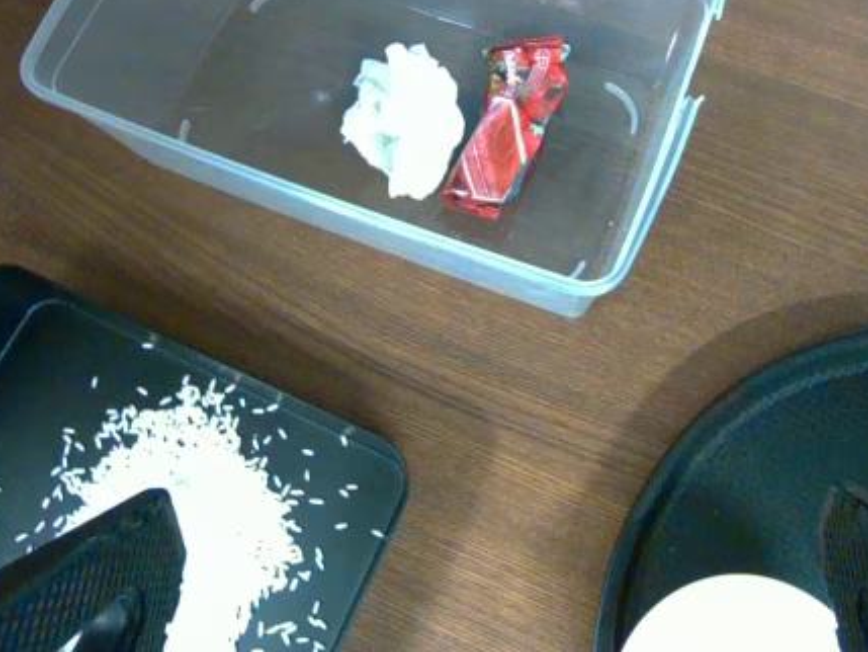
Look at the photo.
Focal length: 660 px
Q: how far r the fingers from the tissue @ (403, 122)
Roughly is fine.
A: About 313 millimeters
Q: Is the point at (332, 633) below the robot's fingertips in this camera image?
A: Yes
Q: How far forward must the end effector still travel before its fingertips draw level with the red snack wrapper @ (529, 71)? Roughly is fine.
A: About 340 millimeters
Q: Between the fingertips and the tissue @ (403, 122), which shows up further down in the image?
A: The fingertips
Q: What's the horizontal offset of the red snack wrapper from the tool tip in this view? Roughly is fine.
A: Right 15 millimeters
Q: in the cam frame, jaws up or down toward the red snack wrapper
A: Up
